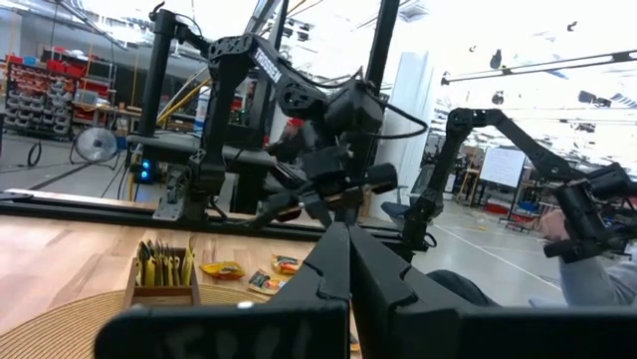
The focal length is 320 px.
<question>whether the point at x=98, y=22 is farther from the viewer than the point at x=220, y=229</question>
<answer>Yes</answer>
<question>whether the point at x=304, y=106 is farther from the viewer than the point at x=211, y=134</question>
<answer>No</answer>
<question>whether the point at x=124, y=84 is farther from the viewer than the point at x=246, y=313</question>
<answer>Yes</answer>
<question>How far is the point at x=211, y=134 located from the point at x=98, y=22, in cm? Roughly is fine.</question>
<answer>About 465 centimeters</answer>
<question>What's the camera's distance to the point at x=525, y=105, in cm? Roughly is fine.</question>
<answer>About 451 centimeters</answer>
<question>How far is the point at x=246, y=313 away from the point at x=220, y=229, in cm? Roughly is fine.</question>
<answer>About 71 centimeters</answer>
